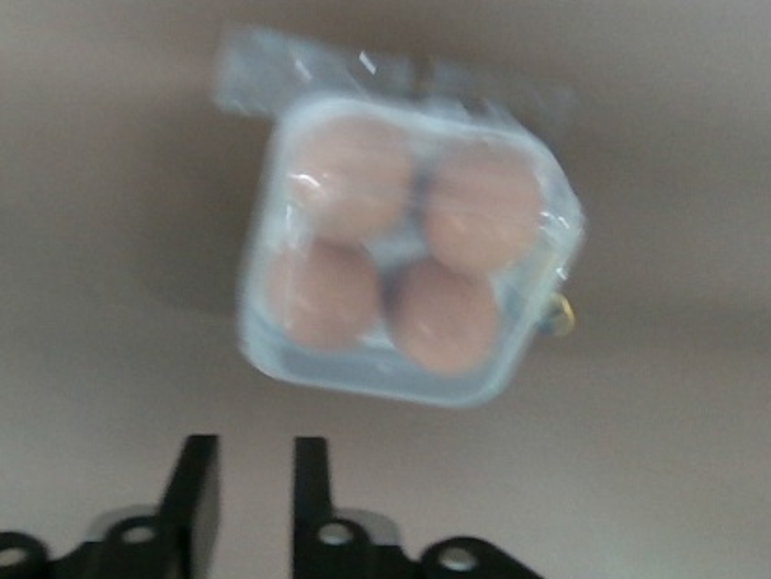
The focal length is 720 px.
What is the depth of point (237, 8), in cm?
25.5
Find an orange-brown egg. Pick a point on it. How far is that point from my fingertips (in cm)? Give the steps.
Where the fingertips would meet: at (254, 480), depth: about 16.4 cm
Orange-brown egg: at (483, 207), depth: about 23.9 cm
Forward = object depth - fingertip depth = 23.9 - 16.4 = 7.5 cm
Right of the fingertips: about 7.1 cm
Down from the fingertips: about -6.2 cm
Total distance = sqrt(forward^2 + right^2 + down^2) = sqrt(7.5^2 + 7.1^2 + (-6.2)^2) = 12.0 cm
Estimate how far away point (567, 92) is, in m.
0.275
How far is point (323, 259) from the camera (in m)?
0.251
